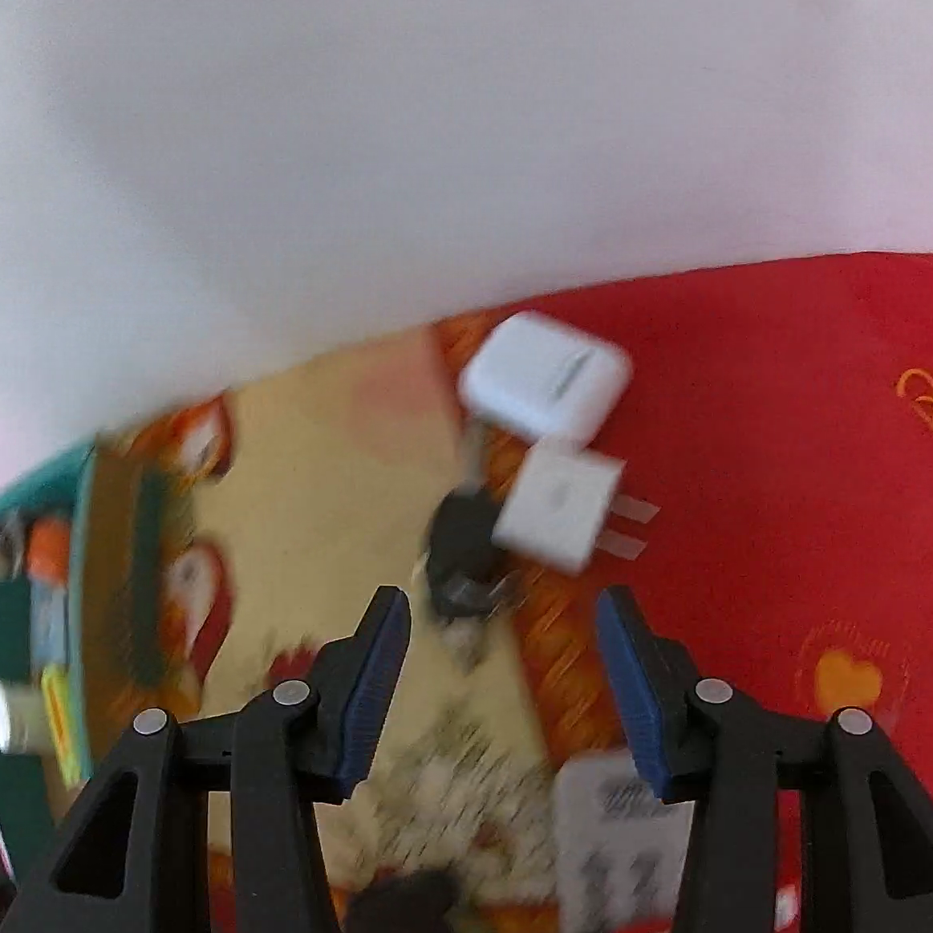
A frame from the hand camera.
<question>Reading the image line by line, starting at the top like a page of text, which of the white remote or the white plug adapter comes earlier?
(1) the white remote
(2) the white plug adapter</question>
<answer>(2)</answer>
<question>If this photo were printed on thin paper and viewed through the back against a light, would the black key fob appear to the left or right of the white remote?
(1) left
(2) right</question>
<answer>(2)</answer>
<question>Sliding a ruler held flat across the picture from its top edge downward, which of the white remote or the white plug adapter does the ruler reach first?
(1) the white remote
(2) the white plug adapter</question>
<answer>(2)</answer>
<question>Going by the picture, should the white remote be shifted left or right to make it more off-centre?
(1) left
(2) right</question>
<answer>(2)</answer>
